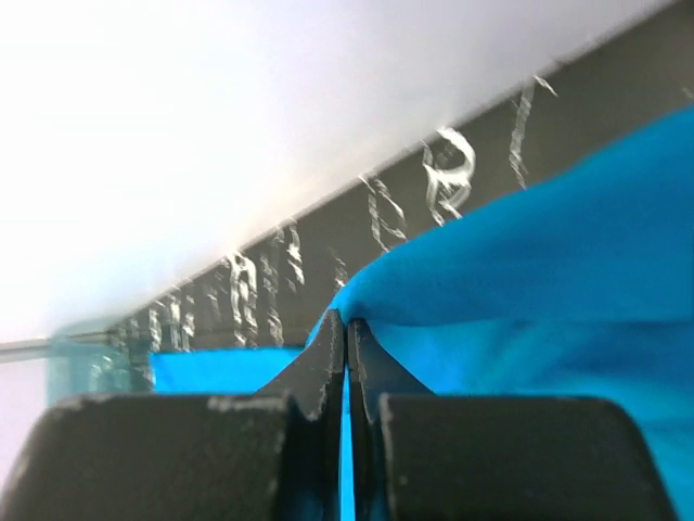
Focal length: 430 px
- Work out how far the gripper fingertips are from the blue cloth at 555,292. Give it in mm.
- 81 mm
